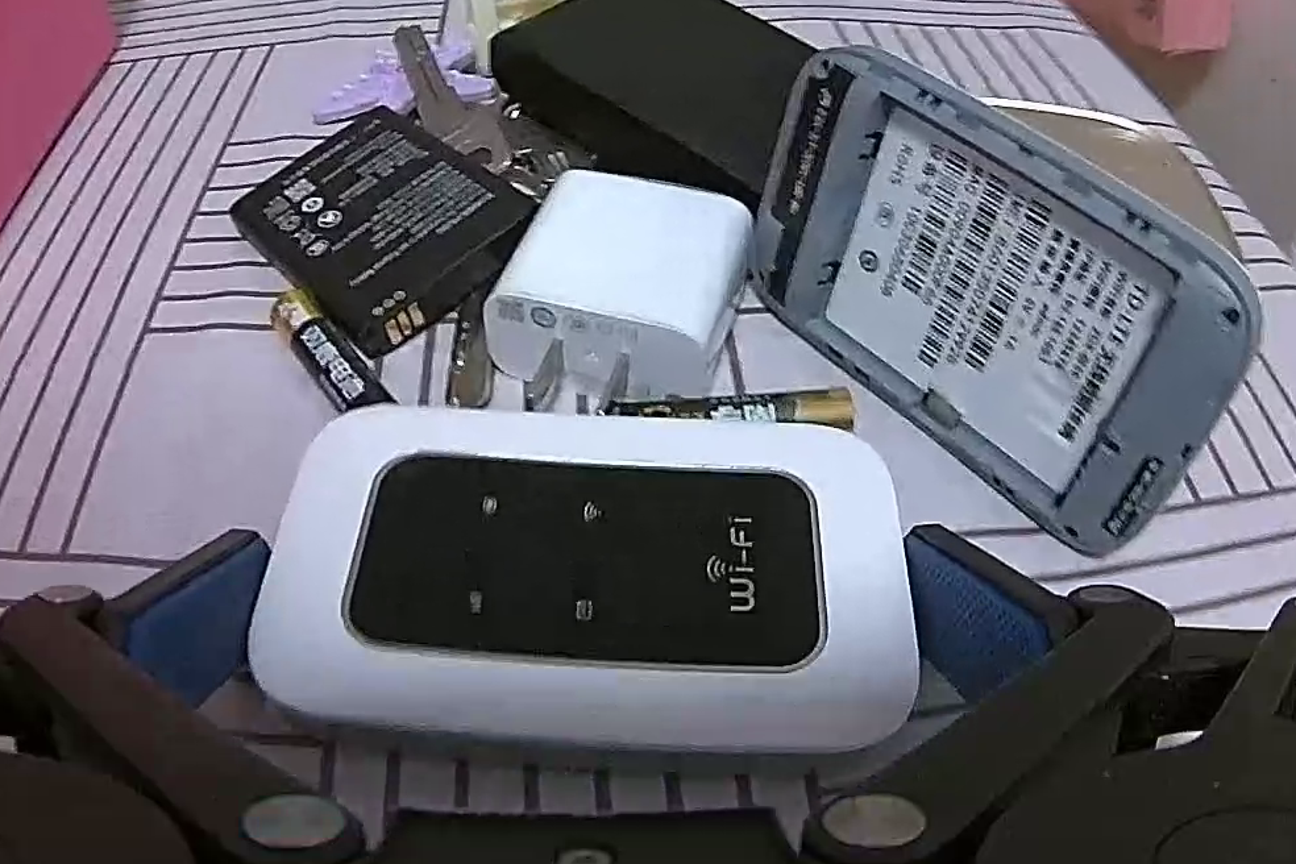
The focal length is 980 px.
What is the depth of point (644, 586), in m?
0.139
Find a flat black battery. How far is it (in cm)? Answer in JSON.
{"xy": [387, 223], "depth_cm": 21.0}
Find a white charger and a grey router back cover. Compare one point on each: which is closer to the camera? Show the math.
White charger: at (631, 275), depth ~ 18.0 cm
Grey router back cover: at (1006, 302), depth ~ 15.7 cm
Comparison: 15.7 < 18.0
Closer to the camera: grey router back cover
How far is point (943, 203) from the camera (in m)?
0.162
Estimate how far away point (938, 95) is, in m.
0.156
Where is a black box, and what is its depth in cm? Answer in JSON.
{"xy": [664, 78], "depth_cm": 22.4}
